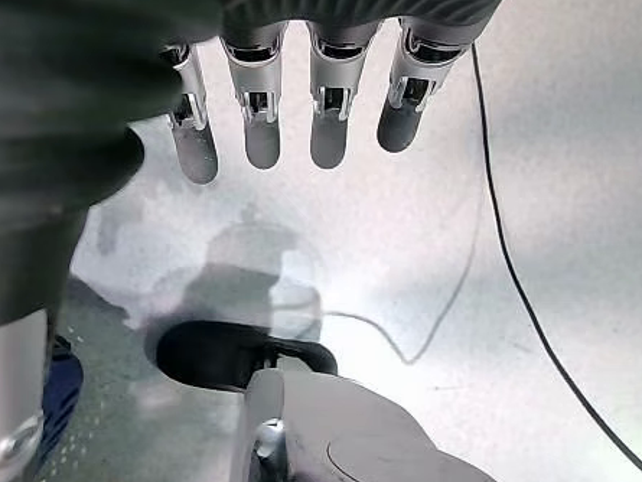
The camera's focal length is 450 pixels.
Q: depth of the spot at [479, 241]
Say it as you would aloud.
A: fifty-eight centimetres
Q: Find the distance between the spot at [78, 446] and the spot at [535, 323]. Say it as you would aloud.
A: fifty-five centimetres
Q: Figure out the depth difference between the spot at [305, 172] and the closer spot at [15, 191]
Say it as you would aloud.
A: fifty-one centimetres
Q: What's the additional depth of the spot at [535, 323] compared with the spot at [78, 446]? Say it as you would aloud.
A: ten centimetres
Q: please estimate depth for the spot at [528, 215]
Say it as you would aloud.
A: fifty-nine centimetres
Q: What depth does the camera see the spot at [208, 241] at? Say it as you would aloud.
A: fifty-two centimetres
